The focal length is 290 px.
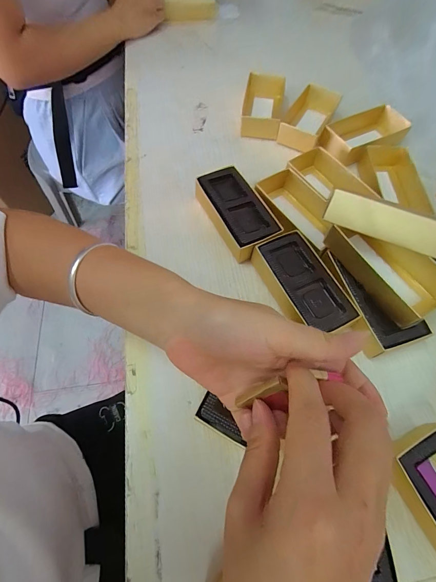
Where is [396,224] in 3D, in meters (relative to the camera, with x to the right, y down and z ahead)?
(0.165, -0.062, 0.270)

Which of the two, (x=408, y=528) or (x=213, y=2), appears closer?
(x=408, y=528)

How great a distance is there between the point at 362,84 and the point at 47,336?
44.72 inches

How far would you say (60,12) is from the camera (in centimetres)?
51.9

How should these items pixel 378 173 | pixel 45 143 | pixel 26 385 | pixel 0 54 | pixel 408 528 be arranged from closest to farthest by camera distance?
pixel 408 528
pixel 378 173
pixel 0 54
pixel 45 143
pixel 26 385

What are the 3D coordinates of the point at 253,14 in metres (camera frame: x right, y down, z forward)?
(0.078, -0.606, 0.641)

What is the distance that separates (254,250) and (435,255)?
167 mm

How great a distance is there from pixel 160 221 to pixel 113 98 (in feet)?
1.535

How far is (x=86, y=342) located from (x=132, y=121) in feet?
2.665

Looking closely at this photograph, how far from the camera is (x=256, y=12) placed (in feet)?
2.113

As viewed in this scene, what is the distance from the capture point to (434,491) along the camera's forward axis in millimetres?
217

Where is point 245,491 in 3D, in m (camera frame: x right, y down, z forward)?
(0.013, 0.096, 0.141)

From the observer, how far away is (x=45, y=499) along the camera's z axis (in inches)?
9.65

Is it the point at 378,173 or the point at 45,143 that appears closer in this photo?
the point at 378,173

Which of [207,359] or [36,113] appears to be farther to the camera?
[36,113]

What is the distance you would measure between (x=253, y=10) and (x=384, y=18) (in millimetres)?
317

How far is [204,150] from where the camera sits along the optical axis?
1.391ft

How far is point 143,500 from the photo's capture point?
0.767 feet

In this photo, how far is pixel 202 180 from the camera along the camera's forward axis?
35.1cm

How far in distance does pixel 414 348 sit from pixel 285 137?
12.67 inches

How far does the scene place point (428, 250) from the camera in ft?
0.884

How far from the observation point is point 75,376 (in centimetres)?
97.8

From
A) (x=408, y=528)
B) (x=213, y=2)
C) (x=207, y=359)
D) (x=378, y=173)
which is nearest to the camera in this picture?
(x=207, y=359)
